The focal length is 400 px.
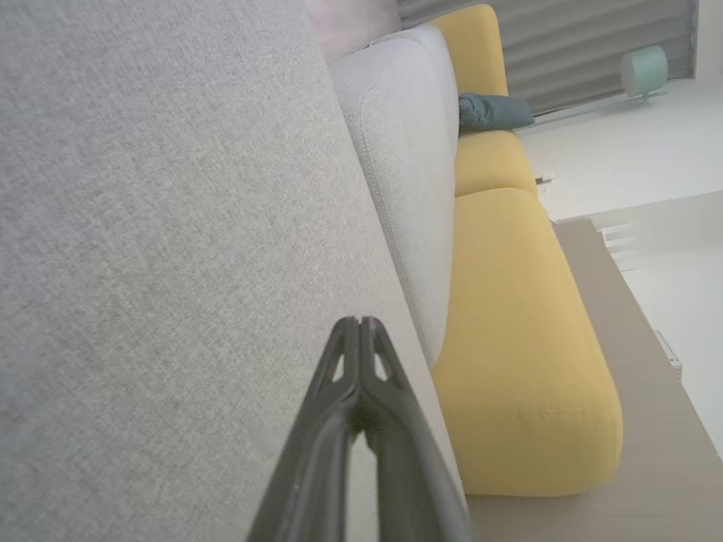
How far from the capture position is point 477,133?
7.693 feet

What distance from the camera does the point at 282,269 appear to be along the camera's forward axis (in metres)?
0.218

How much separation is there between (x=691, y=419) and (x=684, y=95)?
2.933 metres

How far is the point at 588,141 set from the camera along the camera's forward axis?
8.690 ft

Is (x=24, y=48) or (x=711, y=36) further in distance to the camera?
(x=711, y=36)

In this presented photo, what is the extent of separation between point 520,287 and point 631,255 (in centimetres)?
123.8

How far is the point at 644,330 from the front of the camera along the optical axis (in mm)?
1199

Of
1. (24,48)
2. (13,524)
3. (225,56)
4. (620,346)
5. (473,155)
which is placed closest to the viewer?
(13,524)

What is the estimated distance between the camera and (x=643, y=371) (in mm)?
1076

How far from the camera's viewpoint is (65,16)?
0.131 metres

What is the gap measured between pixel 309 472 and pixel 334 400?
16 millimetres

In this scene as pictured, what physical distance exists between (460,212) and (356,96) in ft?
3.350

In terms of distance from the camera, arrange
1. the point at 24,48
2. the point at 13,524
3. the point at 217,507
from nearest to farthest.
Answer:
the point at 13,524 < the point at 24,48 < the point at 217,507

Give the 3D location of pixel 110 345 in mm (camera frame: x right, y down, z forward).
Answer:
(-81, 24, 126)

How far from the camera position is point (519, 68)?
3296 mm

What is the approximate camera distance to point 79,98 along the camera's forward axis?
130 millimetres

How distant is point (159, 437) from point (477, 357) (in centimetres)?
81.7

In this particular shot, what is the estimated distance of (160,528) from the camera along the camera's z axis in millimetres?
131

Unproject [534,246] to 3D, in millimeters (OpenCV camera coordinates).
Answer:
(509, -71, 1190)

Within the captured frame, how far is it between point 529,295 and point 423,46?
943 millimetres

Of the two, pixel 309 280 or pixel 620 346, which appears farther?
pixel 620 346

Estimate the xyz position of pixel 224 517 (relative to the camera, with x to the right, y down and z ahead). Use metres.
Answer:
(-0.056, 0.101, 0.156)
